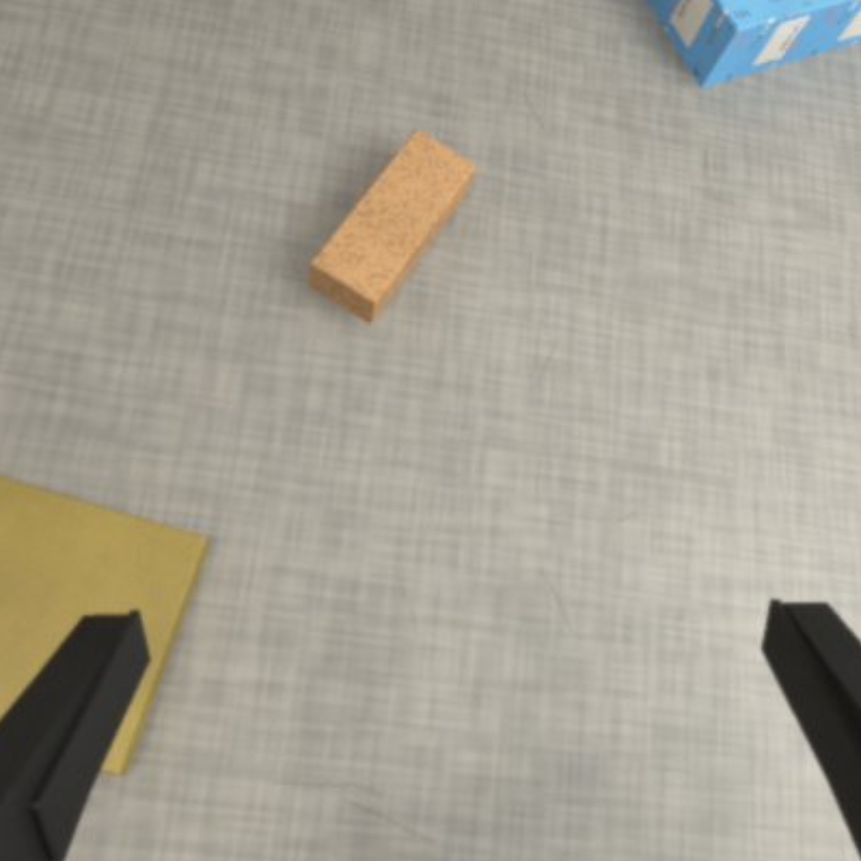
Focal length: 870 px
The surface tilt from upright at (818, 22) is 0 deg.
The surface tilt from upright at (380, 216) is 90 deg.
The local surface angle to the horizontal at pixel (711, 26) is 90 deg.
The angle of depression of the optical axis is 67 deg.
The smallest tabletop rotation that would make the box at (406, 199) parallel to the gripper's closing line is 58 deg.
